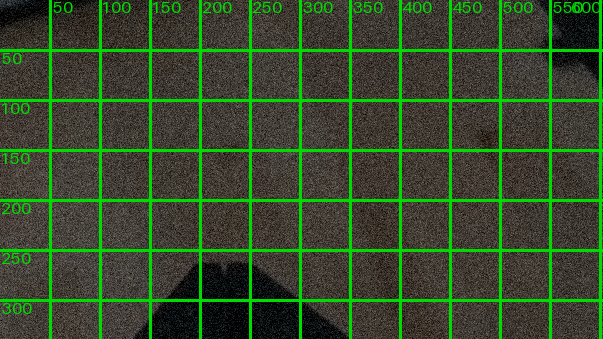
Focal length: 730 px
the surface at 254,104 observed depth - 54.3 centimeters
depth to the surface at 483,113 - 52.2 centimeters
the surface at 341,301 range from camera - 44.0 centimeters
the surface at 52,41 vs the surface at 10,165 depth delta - 8.3 centimeters
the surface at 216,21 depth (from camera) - 60.4 centimeters
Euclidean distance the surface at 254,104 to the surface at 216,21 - 10.3 centimeters
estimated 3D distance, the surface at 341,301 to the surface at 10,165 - 27.1 centimeters
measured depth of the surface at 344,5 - 60.1 centimeters
